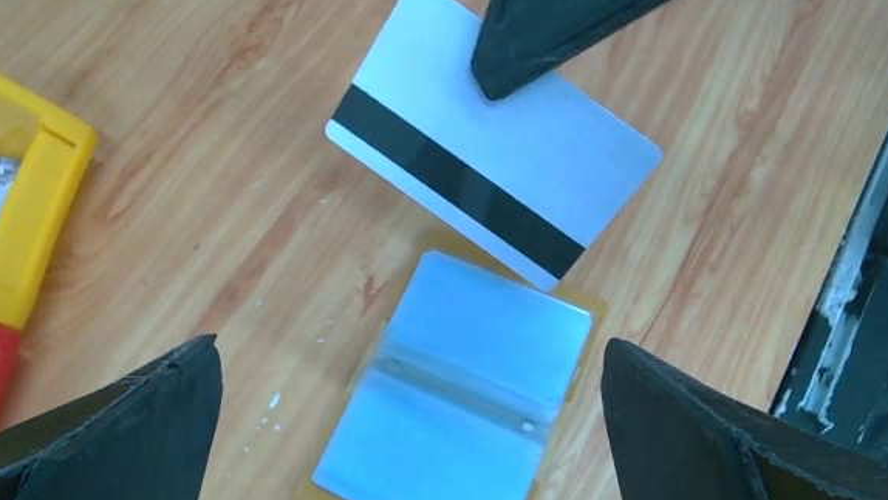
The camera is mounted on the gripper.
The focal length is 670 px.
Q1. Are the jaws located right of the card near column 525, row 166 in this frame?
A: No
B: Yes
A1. A

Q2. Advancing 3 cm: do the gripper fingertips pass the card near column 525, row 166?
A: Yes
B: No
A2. B

